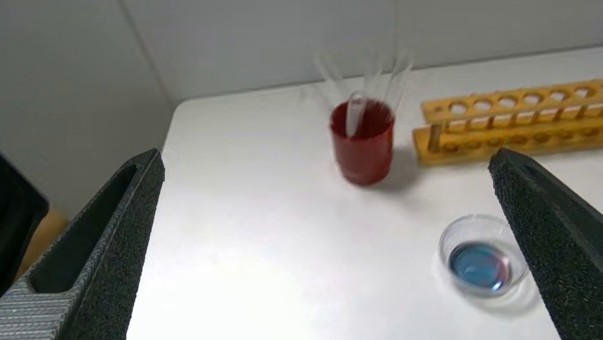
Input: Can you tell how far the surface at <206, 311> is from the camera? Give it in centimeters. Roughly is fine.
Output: 48 cm
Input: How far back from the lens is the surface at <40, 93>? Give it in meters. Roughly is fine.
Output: 0.78 m
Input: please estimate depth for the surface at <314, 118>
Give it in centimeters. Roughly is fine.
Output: 67 cm
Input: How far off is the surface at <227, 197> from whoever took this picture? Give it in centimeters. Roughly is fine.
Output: 59 cm
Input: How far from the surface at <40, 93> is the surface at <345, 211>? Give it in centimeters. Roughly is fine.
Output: 63 cm
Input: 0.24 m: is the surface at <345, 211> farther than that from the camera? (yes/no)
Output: yes
